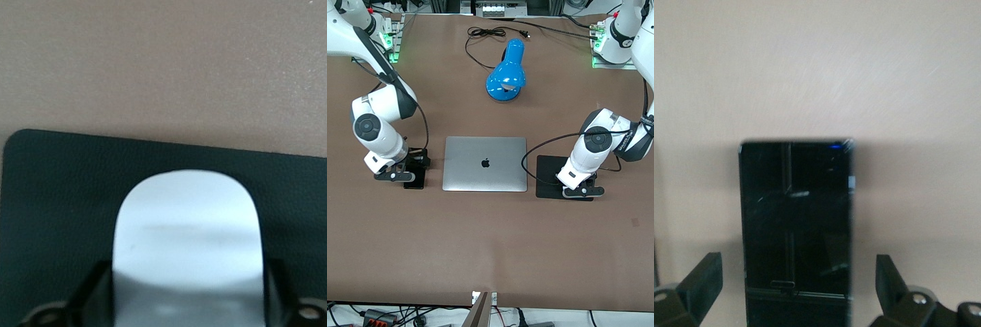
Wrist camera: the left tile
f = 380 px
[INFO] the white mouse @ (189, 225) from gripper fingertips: 0.03 m
